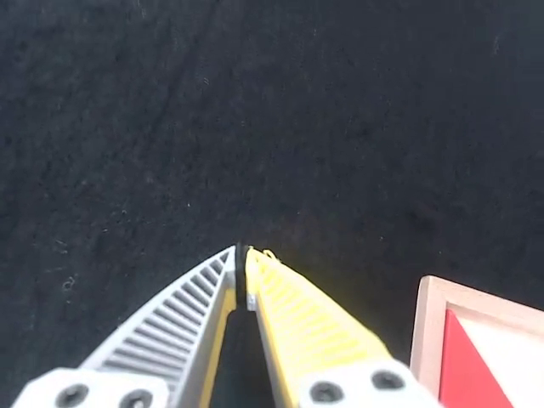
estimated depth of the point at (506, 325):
176 millimetres.
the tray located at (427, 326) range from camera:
174 millimetres.
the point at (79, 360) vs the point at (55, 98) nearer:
The point at (79, 360).
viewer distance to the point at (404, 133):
223 millimetres.
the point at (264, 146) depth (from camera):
204 millimetres.
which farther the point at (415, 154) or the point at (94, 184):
The point at (415, 154).
